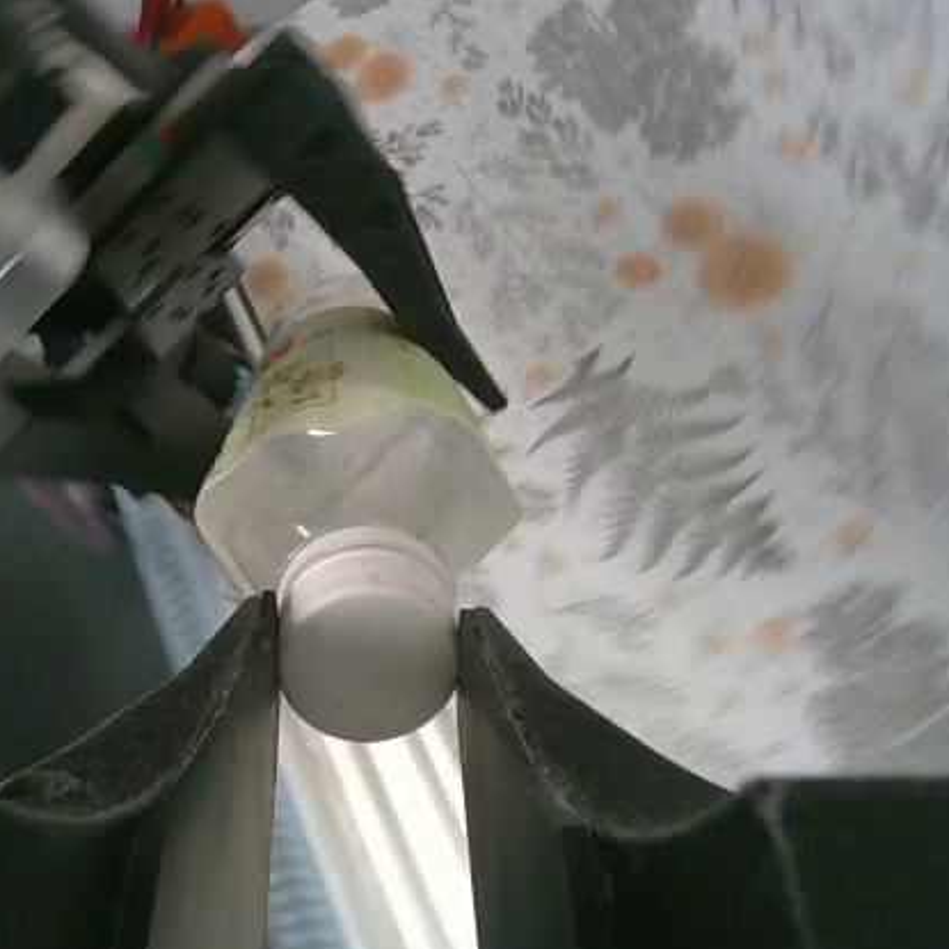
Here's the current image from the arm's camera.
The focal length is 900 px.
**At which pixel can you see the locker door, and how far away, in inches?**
No locker door in view.

**Point to the white bottle cap.**
(367, 639)

